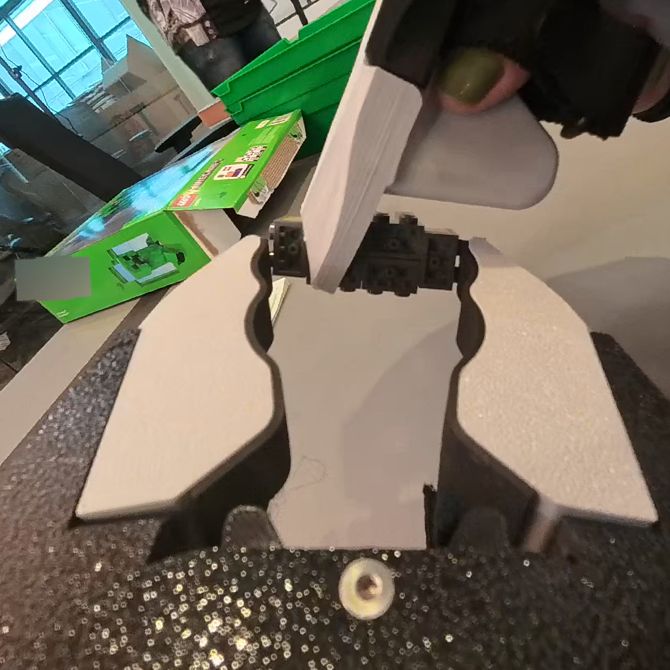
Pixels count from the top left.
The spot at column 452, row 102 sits 0.099 m from the camera.
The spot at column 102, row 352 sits 0.466 m from the camera.
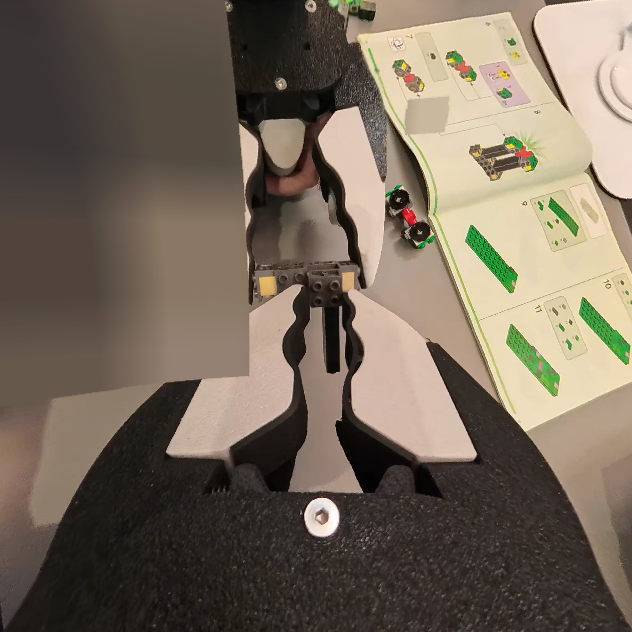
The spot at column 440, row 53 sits 0.286 m from the camera.
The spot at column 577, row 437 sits 0.246 m from the camera.
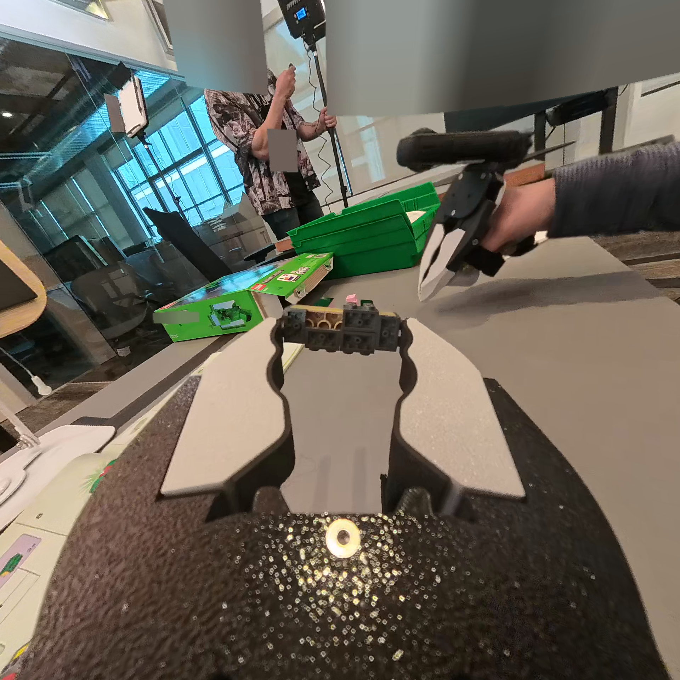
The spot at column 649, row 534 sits 0.124 m from the camera.
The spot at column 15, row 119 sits 3.401 m from the camera.
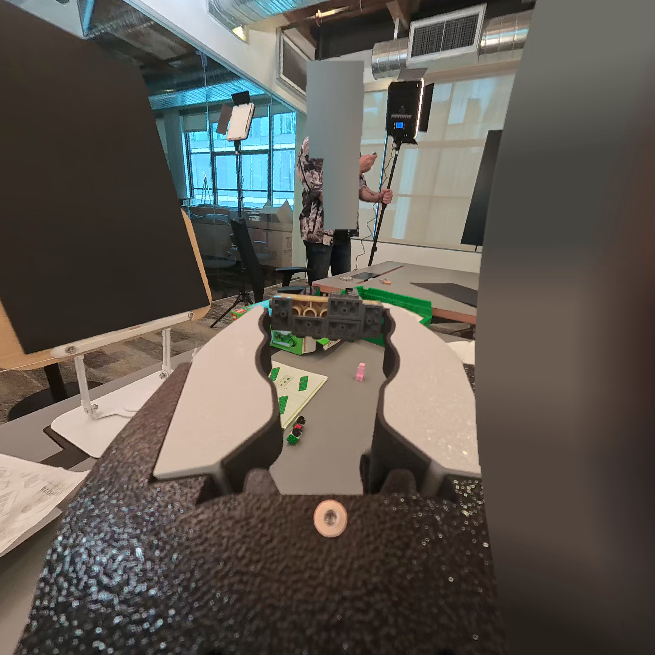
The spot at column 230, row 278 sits 3.705 m from the camera.
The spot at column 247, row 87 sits 3.683 m from the camera.
